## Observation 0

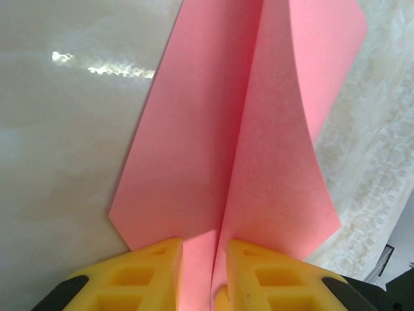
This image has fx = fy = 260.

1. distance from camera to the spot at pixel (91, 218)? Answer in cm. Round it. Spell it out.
Seven centimetres.
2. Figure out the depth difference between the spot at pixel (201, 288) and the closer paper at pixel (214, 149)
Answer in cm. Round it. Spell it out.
Three centimetres.
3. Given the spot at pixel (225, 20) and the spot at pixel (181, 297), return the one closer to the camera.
The spot at pixel (225, 20).
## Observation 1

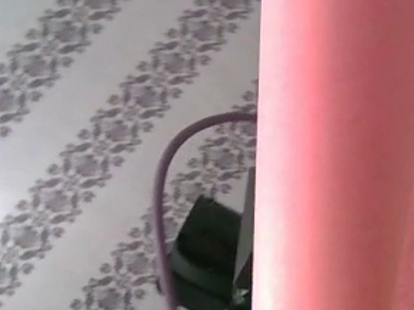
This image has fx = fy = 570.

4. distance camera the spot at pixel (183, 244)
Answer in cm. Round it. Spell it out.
Thirty-five centimetres.
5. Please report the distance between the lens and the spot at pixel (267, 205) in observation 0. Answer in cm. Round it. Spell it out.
Nine centimetres.
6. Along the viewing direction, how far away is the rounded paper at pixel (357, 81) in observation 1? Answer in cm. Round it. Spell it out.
Six centimetres.
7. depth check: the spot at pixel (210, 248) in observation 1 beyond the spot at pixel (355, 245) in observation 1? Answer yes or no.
Yes.
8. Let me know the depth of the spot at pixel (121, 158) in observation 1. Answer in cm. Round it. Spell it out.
Seventy-seven centimetres.
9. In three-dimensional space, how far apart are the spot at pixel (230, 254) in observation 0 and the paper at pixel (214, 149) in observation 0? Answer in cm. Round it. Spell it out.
Three centimetres.
